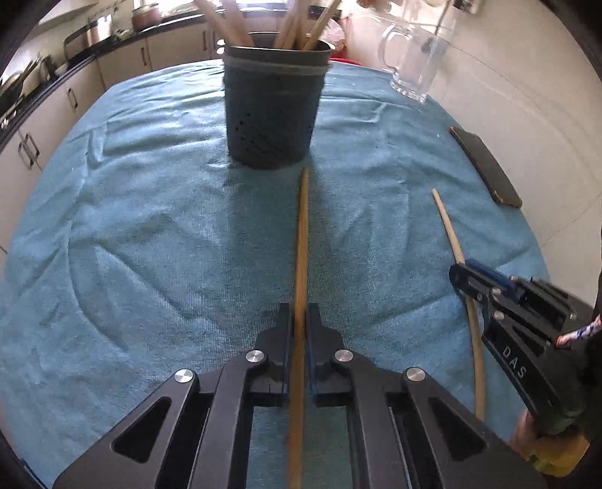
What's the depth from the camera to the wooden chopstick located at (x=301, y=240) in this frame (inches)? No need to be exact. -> 6 inches
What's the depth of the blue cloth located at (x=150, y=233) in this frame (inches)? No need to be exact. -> 6 inches
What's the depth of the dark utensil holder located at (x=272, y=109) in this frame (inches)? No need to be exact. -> 5 inches
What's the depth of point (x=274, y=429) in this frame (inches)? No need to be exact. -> 4 inches
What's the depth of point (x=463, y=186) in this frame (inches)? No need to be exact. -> 9 inches
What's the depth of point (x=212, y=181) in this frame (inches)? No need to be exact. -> 7 inches
